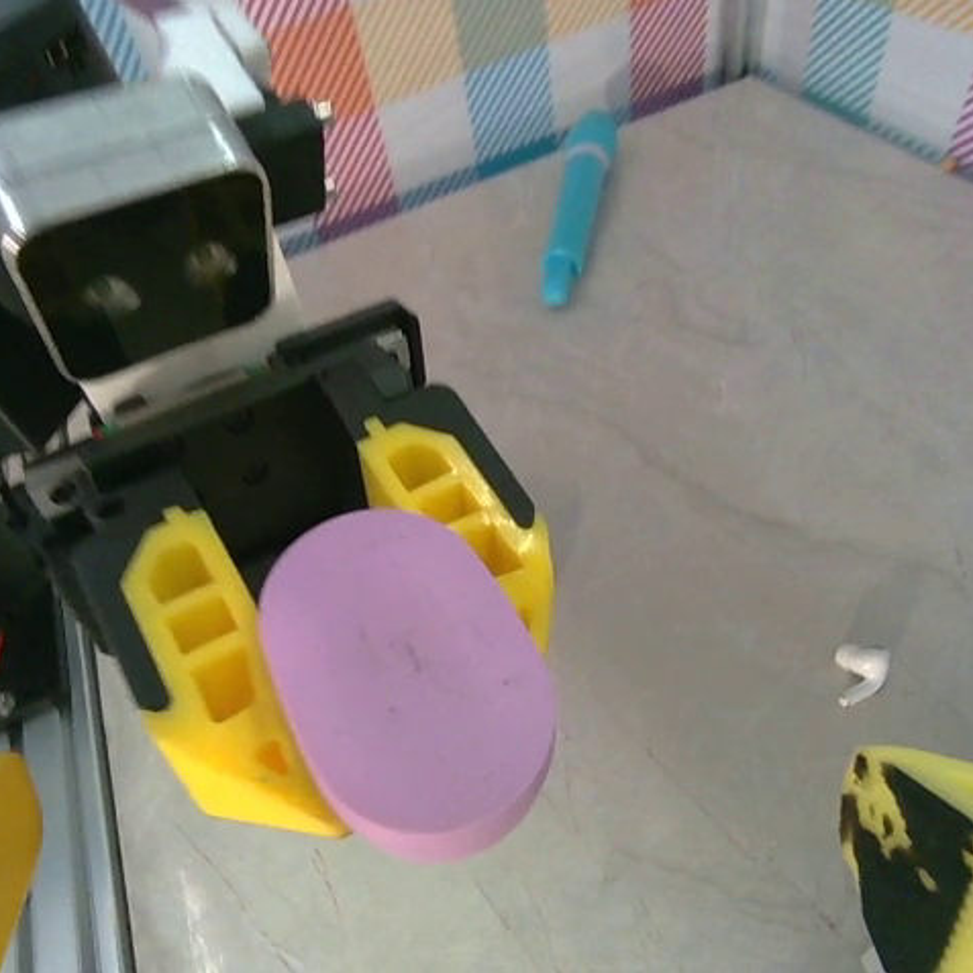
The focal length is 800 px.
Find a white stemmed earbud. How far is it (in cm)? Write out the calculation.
Position in the image: (861, 670)
Edge pixels: (862, 647), (862, 700)
Size in pixels = 700 - 647 = 53 px
Real size: about 2.4 cm
Distance from the camera = focal length * real size / size in pixels = 800 * 2.4 / 53 = 36.2 cm
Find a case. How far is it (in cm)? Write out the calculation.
Position in the image: (406, 684)
Edge pixels: (322, 523), (494, 843)
Size in pixels = sqrt((494 - 322)^2 + (843 - 523)^2) = 363 px
Real size: about 5.9 cm
Distance from the camera = focal length * real size / size in pixels = 800 * 5.9 / 363 = 13.0 cm
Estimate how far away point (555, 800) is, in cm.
37.1
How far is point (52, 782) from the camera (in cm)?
42.7
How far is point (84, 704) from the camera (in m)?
0.455
